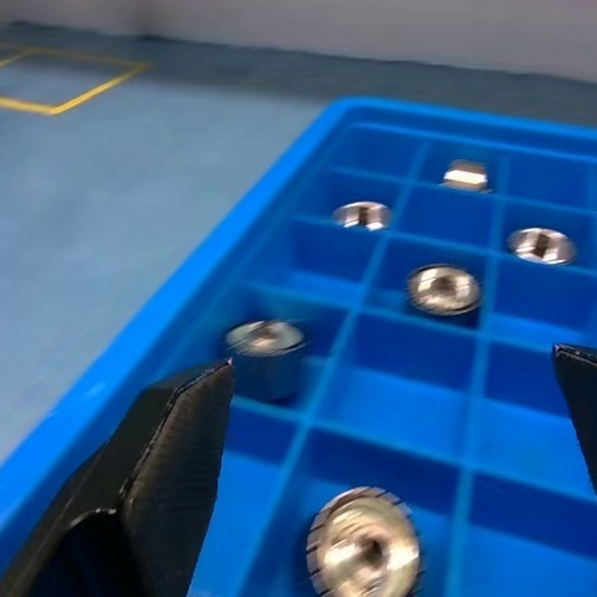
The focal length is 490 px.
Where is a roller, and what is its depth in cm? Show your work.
Location: (365, 544)
Endpoints: (307, 542), (418, 542)
Apparent size = 418 − 307 = 111 px
Real size ≈ 3.3 cm
Depth = focal length × real size / apparent size = 490 × 3.3 / 111 = 14.6 cm
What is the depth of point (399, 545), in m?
0.146
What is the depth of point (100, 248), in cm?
34.8
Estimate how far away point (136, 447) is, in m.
0.067
